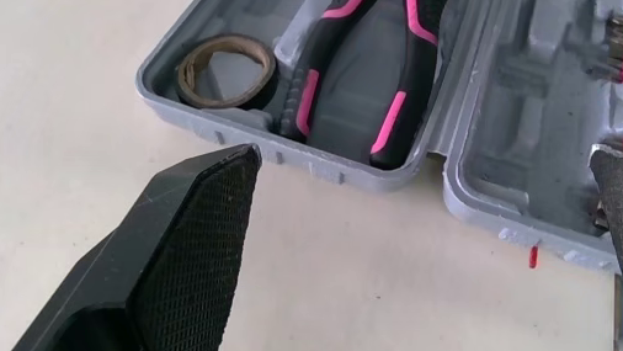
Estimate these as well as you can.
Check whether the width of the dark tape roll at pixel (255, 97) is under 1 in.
Nope
